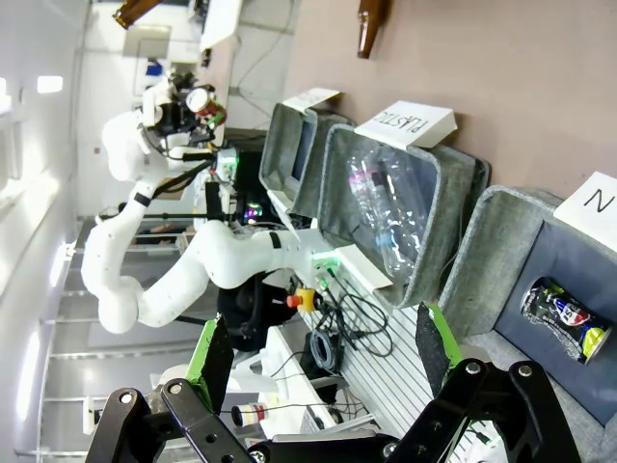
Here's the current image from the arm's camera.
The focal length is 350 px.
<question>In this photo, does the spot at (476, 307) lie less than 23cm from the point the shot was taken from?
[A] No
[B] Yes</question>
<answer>[A]</answer>
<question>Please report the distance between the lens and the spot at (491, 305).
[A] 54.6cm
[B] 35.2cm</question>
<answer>[B]</answer>
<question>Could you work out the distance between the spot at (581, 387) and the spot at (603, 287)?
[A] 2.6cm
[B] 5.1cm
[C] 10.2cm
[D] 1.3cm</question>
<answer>[C]</answer>
